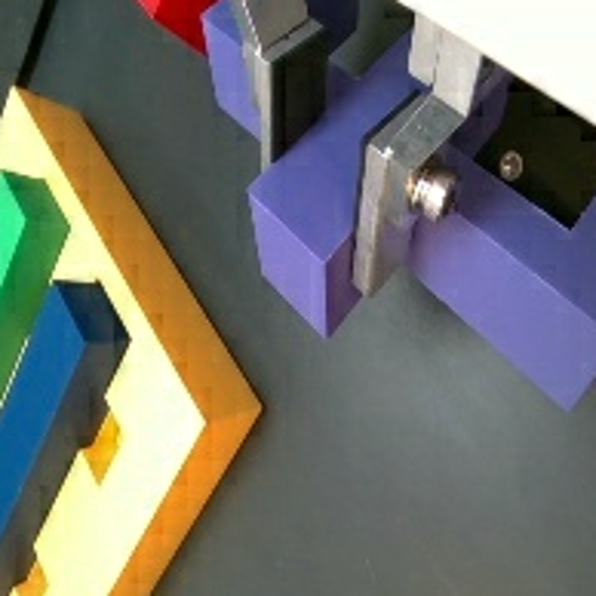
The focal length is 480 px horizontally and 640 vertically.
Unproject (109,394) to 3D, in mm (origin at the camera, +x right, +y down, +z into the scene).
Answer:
(-107, 41, 270)

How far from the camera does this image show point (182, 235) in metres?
0.316

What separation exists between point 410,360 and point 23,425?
0.211 m

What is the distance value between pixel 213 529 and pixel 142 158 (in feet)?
0.635

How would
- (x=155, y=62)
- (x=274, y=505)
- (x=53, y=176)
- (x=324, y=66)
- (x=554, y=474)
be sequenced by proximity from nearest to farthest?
(x=324, y=66) < (x=554, y=474) < (x=274, y=505) < (x=53, y=176) < (x=155, y=62)

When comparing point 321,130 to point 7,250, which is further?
point 7,250

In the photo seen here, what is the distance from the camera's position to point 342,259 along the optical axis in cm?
14.3

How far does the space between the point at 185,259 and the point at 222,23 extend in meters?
0.145

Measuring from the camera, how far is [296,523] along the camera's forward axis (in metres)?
0.269

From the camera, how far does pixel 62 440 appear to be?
0.267m

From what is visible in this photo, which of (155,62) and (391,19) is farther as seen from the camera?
(155,62)

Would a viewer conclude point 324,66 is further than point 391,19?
No

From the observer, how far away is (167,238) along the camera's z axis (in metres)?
0.323

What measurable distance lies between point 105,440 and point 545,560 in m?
0.244

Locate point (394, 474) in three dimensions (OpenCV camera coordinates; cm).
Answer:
(4.9, 6.7, 24.1)

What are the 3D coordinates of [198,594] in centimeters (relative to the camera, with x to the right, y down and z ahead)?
(-6.4, 14.3, 30.4)

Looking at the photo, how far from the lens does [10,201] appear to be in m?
0.274

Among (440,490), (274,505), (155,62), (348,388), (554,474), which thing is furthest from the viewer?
(155,62)

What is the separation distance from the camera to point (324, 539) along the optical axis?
0.260 metres

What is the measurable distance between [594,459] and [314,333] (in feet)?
0.454

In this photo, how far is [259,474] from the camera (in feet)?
0.925

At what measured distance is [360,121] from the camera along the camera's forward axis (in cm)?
16.0

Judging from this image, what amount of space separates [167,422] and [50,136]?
0.171 m
